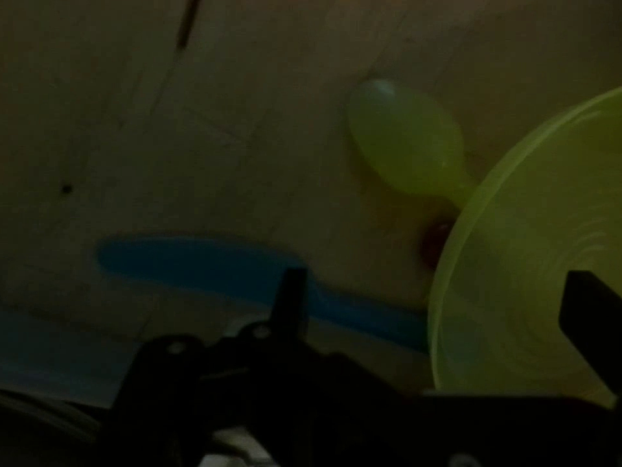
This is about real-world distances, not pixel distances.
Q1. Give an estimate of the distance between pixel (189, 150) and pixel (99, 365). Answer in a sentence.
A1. The distance separating pixel (189, 150) and pixel (99, 365) is roughly 7.4 centimeters.

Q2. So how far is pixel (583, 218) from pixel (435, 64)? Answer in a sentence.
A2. Pixel (435, 64) lies at a distance from pixel (583, 218) of about 10.1 centimeters.

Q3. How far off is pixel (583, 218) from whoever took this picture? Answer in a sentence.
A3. The depth of pixel (583, 218) is 20.2 centimeters.

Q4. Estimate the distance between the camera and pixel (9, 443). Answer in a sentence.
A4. The camera sees pixel (9, 443) at a depth of 17.1 centimeters.

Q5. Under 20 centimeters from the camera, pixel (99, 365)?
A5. yep

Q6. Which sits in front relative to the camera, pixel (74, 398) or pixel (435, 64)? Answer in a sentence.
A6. Pixel (74, 398) and pixel (435, 64) differ in depth, and the closer of them is pixel (74, 398).

